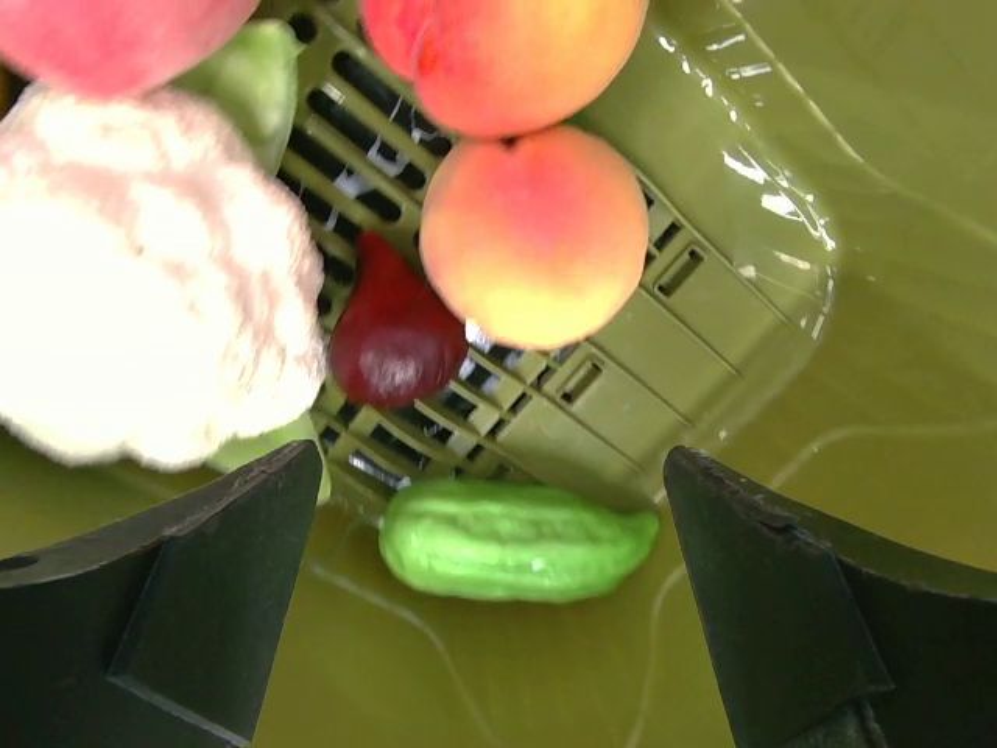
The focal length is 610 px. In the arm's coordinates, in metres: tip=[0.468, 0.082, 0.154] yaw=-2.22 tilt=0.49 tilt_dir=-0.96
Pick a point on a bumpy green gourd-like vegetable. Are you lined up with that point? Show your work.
Bumpy green gourd-like vegetable: pixel (514, 539)
Spot straight below the gripper: (461, 349)
Gap right in the picture ≈ 0.020 m
Gap up in the picture ≈ -0.085 m
Picture right, in the arm's axes = (cos(yaw), sin(yaw)) = (cos(-2.22), sin(-2.22)) = (-0.605, -0.797)
Picture up, in the arm's axes = (-sin(yaw), cos(yaw)) = (0.797, -0.605)
Move = gap right · picture right + gap up · picture up = 0.020 · (-0.605, -0.797) + (-0.085) · (0.797, -0.605) = (-0.080, 0.035) m
New position = tip + move = (0.468, 0.082) + (-0.080, 0.035) = (0.388, 0.117) m
Distance to move = √((-0.080)² + 0.035²) = 0.087 m
Lined up (within 0.02 m)? 0.087 ≥ 0.02, so no
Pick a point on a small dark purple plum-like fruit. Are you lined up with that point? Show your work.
Small dark purple plum-like fruit: pixel (393, 334)
Spot straight below the gripper: (461, 349)
Gap right in the picture ≈ -0.024 m
Gap up in the picture ≈ 0.008 m
Picture right, in the arm's axes = (cos(yaw), sin(yaw)) = (cos(-2.22), sin(-2.22)) = (-0.605, -0.797)
Picture up, in the arm's axes = (-sin(yaw), cos(yaw)) = (0.797, -0.605)
Move = gap right · picture right + gap up · picture up = -0.024 · (-0.605, -0.797) + 0.008 · (0.797, -0.605) = (0.021, 0.014) m
New position = tip + move = (0.468, 0.082) + (0.021, 0.014) = (0.489, 0.096) m
Distance to move = √(0.021² + 0.014²) = 0.025 m
Lined up (within 0.02 m)? 0.025 ≥ 0.02, so no
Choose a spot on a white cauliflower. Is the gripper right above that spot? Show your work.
White cauliflower: pixel (148, 334)
Spot straight below the gripper: (461, 349)
Gap right in the picture ≈ -0.090 m
Gap up in the picture ≈ 0.022 m
Picture right, in the arm's axes = (cos(yaw), sin(yaw)) = (cos(-2.22), sin(-2.22)) = (-0.605, -0.797)
Picture up, in the arm's axes = (-sin(yaw), cos(yaw)) = (0.797, -0.605)
Move = gap right · picture right + gap up · picture up = -0.090 · (-0.605, -0.797) + 0.022 · (0.797, -0.605) = (0.072, 0.058) m
New position = tip + move = (0.468, 0.082) + (0.072, 0.058) = (0.540, 0.140) m
Distance to move = √(0.072² + 0.058²) = 0.092 m
Lined up (within 0.02 m)? 0.092 ≥ 0.02, so no
